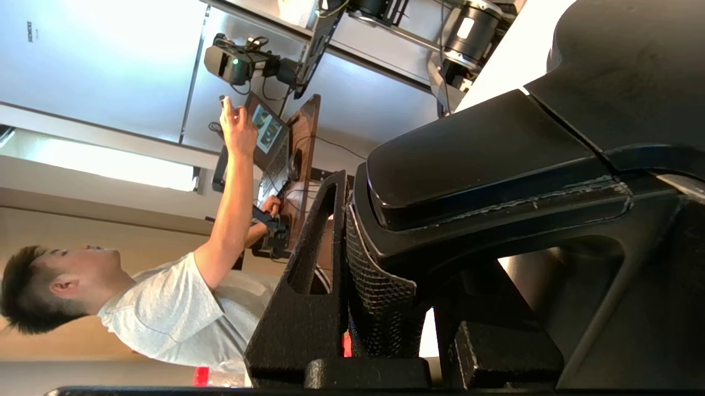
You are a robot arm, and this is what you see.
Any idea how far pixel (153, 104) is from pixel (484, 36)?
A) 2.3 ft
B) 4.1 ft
B
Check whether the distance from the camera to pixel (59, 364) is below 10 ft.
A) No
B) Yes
B
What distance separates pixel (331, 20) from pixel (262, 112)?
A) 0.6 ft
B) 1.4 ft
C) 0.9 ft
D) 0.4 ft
B
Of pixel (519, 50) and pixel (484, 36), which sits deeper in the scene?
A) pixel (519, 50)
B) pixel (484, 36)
B
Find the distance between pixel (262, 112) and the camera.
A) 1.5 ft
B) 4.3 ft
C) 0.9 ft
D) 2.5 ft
B
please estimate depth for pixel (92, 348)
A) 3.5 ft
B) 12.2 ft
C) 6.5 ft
C
